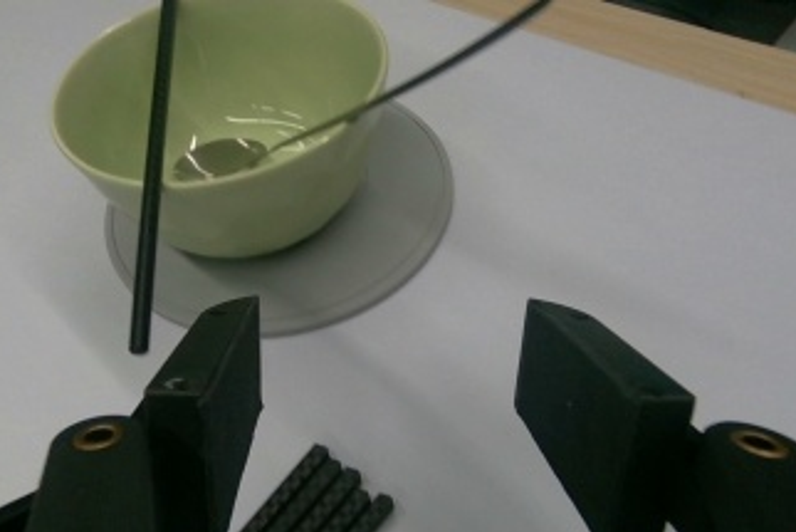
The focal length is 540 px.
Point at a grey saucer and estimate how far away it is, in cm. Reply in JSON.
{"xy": [317, 280], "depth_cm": 21.7}
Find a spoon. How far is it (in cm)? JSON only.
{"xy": [228, 154], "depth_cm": 24.4}
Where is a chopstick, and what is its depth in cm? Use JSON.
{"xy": [152, 152], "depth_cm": 16.4}
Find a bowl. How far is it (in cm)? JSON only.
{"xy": [283, 60], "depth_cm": 24.1}
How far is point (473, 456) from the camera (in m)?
0.176
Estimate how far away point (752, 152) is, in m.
0.243
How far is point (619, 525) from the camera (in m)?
0.068
